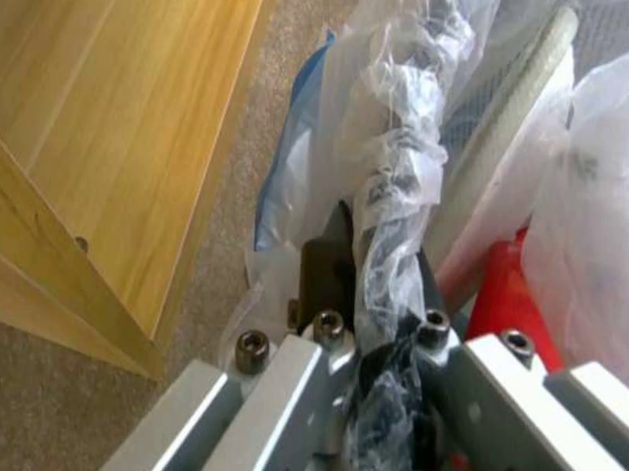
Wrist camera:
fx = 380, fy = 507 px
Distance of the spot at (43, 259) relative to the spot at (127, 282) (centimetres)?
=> 19.3 centimetres
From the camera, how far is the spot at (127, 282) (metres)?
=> 0.297 metres
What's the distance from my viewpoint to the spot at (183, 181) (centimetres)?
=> 33.1 centimetres
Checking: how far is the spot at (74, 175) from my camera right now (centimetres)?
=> 31.3 centimetres
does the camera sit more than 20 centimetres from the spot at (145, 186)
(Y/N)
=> Y
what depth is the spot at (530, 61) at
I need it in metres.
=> 0.125 metres
